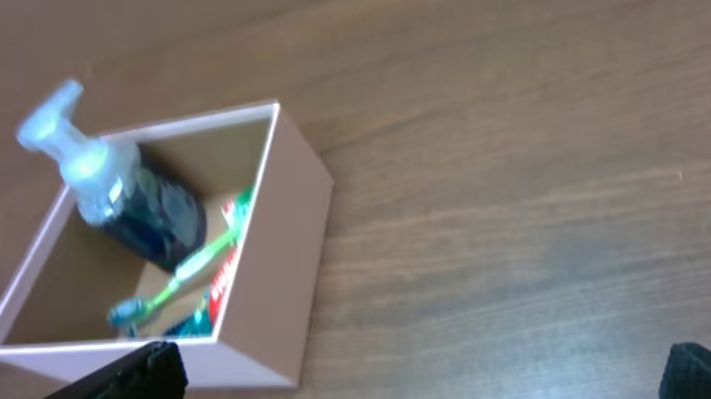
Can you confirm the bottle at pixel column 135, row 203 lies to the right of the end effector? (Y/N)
N.
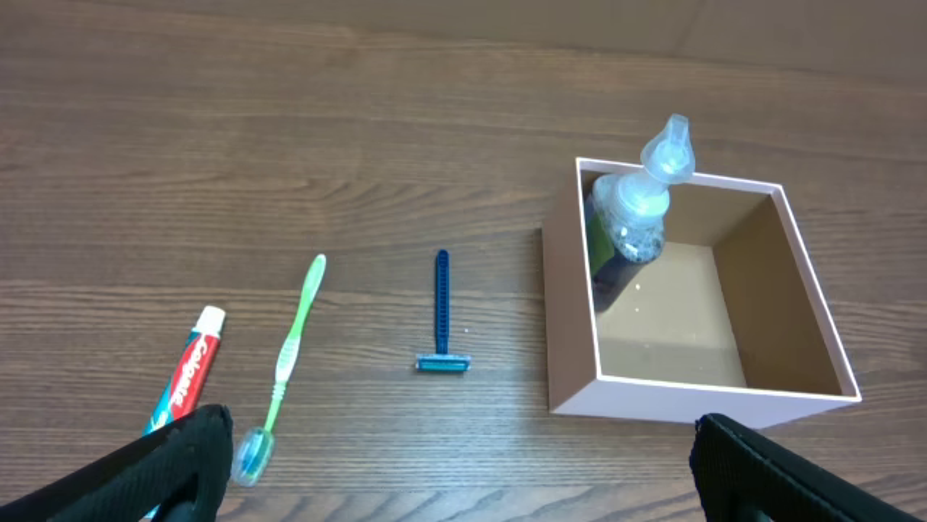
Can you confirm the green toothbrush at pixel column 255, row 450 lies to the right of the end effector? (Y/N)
N.
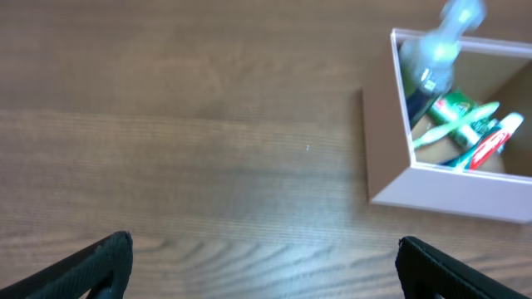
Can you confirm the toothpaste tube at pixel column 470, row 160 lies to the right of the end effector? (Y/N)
Y.
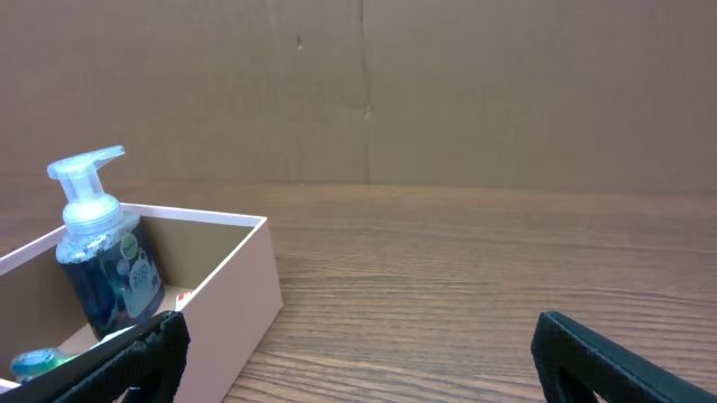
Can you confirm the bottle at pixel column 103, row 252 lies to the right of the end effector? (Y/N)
N.
